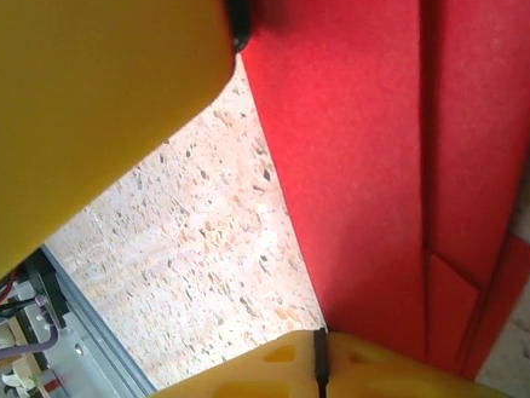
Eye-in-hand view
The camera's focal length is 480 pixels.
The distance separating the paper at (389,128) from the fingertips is 5.4 centimetres.
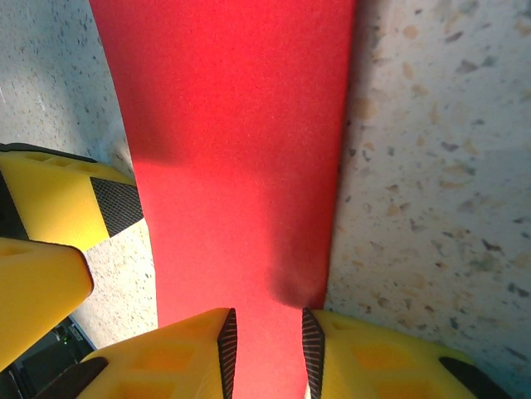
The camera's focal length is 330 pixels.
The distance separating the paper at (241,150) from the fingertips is 5.0 centimetres.
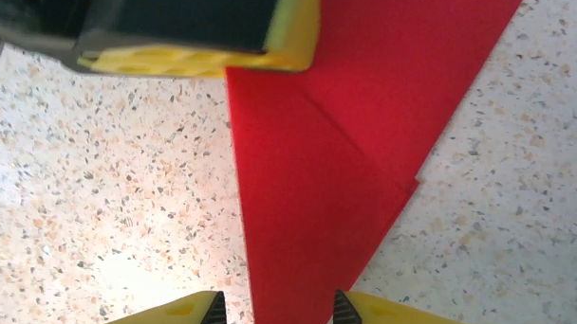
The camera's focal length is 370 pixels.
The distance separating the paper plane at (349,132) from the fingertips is 7.3 centimetres.
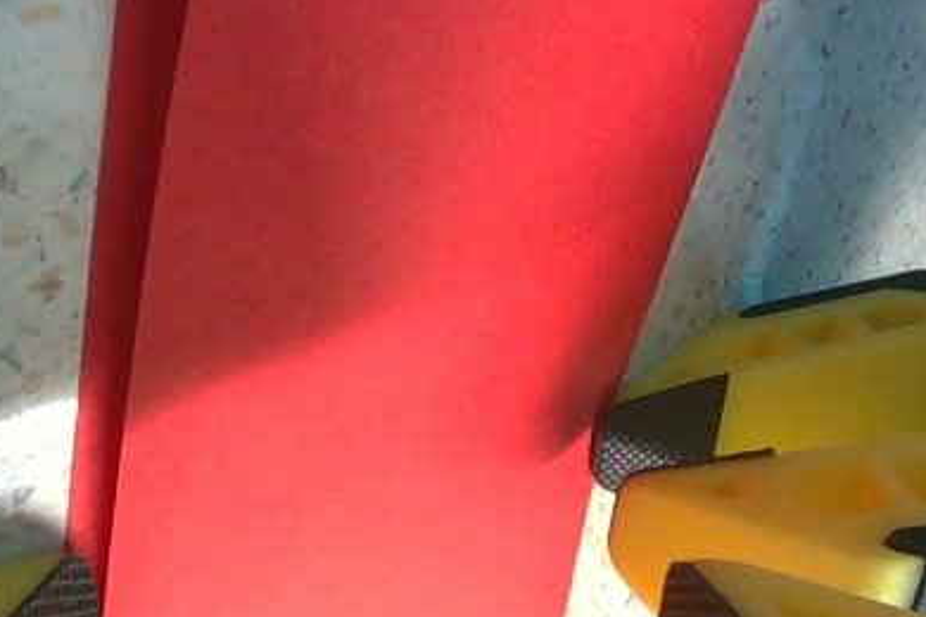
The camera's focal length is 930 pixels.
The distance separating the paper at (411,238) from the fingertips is 4.0 centimetres.
